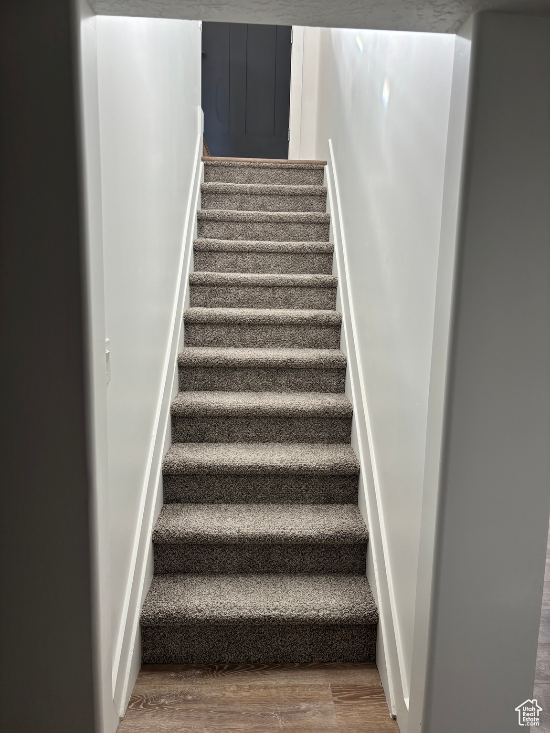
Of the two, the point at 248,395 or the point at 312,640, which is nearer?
the point at 312,640

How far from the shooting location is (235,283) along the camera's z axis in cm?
269

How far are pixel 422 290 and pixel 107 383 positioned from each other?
87 cm

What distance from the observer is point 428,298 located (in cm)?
135

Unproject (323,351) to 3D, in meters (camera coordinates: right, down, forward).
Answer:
(0.23, -0.07, 2.50)

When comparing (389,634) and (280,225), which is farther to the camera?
(280,225)

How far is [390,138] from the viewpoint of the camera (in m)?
1.76

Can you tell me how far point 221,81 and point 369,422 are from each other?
15.3 feet

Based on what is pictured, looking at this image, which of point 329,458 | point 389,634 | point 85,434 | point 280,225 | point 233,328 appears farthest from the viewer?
point 280,225

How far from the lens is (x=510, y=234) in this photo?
109 cm

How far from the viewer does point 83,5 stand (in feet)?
3.30

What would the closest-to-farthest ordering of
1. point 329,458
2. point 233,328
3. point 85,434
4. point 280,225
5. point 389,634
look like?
1. point 85,434
2. point 389,634
3. point 329,458
4. point 233,328
5. point 280,225

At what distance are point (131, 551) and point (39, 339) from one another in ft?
2.74

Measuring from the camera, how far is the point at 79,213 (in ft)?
3.39

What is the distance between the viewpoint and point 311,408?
2178 mm

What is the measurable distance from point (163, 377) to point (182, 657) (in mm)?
995

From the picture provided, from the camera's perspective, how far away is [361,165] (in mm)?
2281

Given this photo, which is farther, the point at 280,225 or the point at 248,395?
the point at 280,225

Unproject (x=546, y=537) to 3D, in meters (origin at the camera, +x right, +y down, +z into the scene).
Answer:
(0.59, 0.37, 1.13)

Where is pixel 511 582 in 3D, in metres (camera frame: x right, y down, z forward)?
(0.54, 0.49, 1.19)

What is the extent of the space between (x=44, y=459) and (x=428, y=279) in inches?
39.7

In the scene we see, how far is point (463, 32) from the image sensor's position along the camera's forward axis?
3.53 feet

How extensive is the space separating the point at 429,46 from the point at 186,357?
58.6 inches
